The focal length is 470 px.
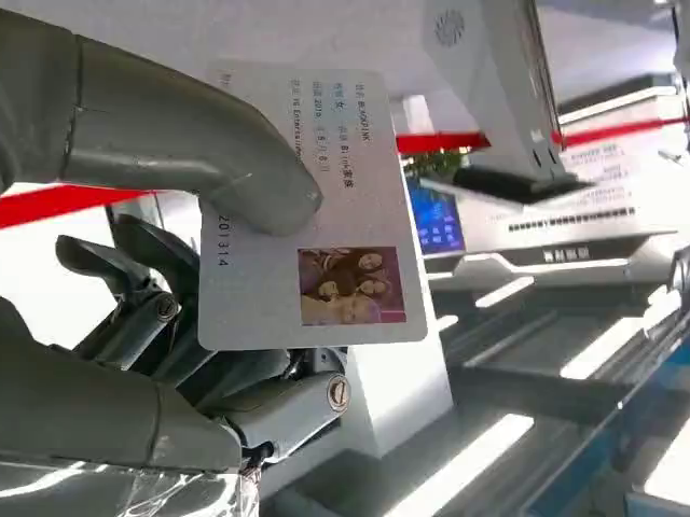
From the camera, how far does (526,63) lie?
1.264 meters

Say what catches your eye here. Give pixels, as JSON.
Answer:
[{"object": "card", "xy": [356, 215]}]

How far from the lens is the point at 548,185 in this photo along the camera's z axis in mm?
1264

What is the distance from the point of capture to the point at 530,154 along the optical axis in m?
1.274

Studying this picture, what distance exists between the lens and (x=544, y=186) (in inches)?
49.87

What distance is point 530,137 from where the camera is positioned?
1276 millimetres
